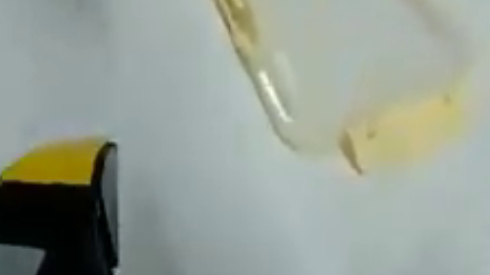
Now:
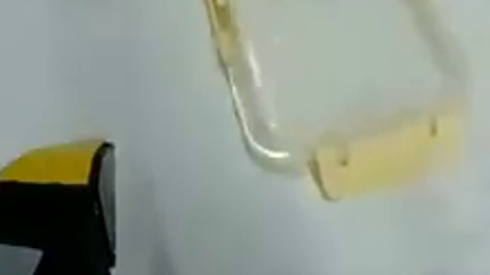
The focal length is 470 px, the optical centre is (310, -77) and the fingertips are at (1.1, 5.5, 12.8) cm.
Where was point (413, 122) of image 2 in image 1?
[429, 95]
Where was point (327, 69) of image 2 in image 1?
[342, 56]
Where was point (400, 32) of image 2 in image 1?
[403, 19]
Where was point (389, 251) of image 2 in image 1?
[414, 216]
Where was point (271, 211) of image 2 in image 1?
[300, 190]
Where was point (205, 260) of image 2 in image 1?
[223, 254]
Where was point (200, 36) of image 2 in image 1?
[217, 39]
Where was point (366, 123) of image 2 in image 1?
[386, 99]
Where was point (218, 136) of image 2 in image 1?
[244, 125]
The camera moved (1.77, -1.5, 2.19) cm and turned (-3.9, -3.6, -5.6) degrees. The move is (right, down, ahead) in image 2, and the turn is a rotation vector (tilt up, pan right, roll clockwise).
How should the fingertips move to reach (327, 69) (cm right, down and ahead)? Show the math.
In image 1: (342, 56)
Lens distortion: small
Without the rotation = (342, 56) rotated by (3.9, 3.6, 5.6) degrees = (360, 27)
Parallax in y = 27 - 69 = -42 px
Pixels from centre = 27 - (-77) = 104 px
Depth = (focal length * move down - pixels from centre * move ahead) / parallax = (470 * (-1.5) - 104 * 2.19) / (-42) = (-705 - 227.76) / (-42) = -932.76 / (-42) = 22.2 cm
Right of the camera: about 0.8 cm
Down from the camera: about 7.2 cm
Offset = (right, down, depth) - fingertips = (0.8, 7.2, 22.2) - (1.1, 5.5, 12.8) = (-0.3, 1.7, 9.4) cm
Would the fingertips close on that exact spot? no
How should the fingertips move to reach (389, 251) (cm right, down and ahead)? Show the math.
In image 1: (414, 216)
Lens distortion: too large to triangulate
Depth: about 15.5 cm
Right of the camera: about 3.2 cm
Down from the camera: about 13.4 cm
Offset = (right, down, depth) - fingertips = (3.2, 13.4, 15.5) - (1.1, 5.5, 12.8) = (2.1, 7.9, 2.7) cm
Would the fingertips close on that exact spot? no
